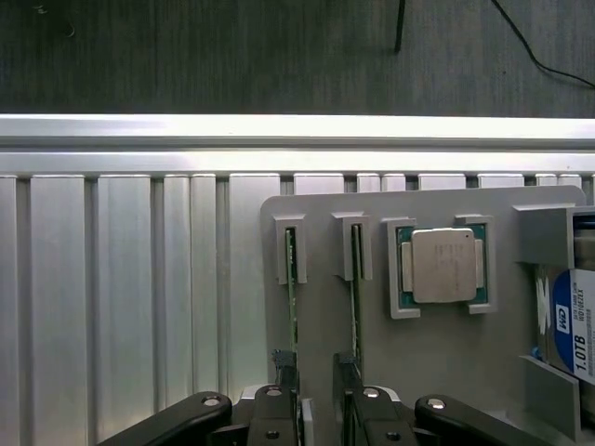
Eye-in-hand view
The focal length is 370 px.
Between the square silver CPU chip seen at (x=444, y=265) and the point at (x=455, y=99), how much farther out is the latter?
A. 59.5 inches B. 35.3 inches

B.

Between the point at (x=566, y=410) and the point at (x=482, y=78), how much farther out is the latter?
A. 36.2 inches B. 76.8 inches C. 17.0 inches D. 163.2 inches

A.

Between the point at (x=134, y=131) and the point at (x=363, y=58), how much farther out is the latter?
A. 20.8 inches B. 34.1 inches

B.

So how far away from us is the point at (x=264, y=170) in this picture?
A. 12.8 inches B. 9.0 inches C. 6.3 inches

B.

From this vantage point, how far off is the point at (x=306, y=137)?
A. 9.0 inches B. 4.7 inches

A.

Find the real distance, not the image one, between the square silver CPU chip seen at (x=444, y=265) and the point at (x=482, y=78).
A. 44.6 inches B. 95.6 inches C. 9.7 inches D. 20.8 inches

A.

